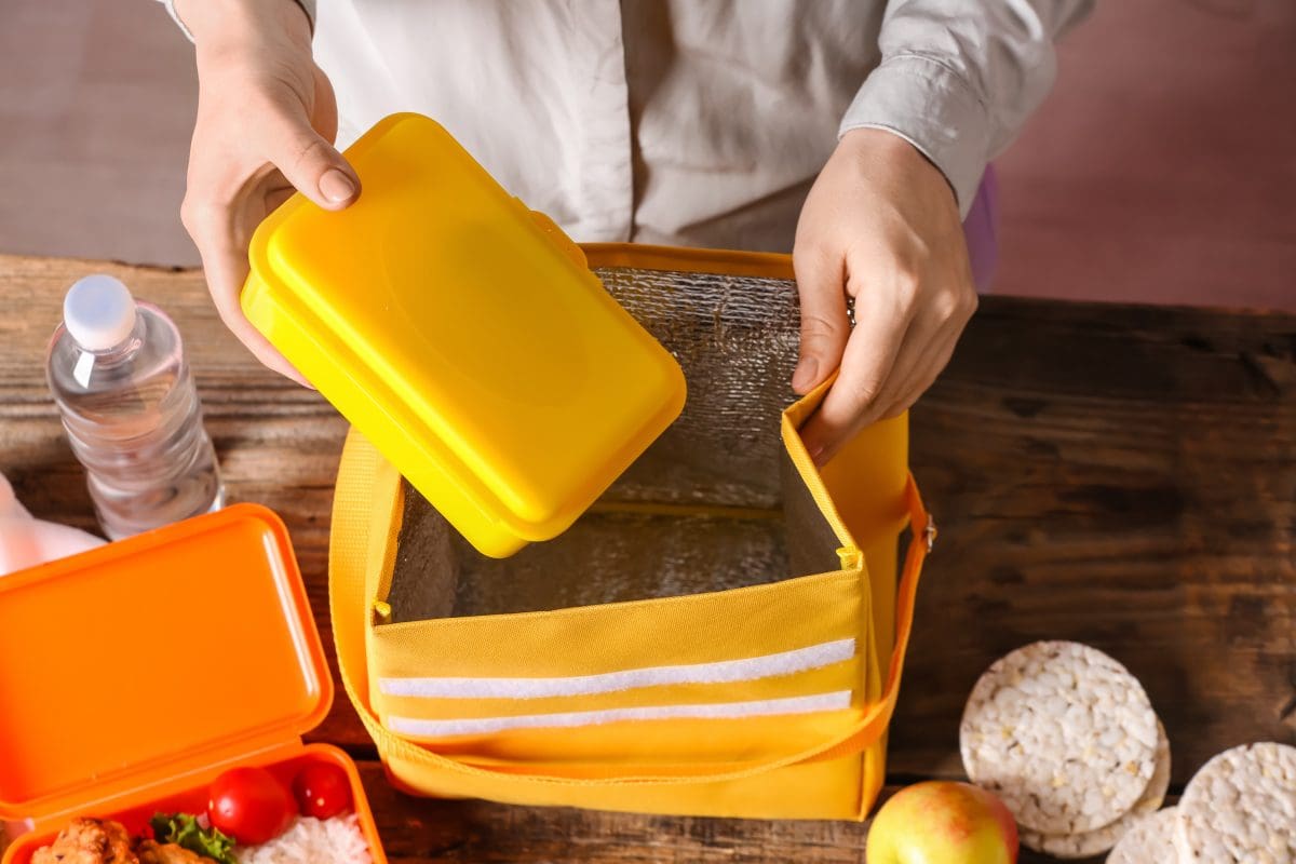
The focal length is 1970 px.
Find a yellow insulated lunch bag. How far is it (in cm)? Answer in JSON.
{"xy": [650, 592], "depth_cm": 96.5}
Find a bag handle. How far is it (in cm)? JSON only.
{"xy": [365, 584], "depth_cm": 88.2}
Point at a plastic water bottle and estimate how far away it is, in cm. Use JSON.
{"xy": [131, 408], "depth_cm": 95.6}
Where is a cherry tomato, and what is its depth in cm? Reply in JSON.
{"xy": [251, 806], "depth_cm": 89.5}
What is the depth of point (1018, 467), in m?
1.00
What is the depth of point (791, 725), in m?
0.89
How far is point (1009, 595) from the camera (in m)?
0.97
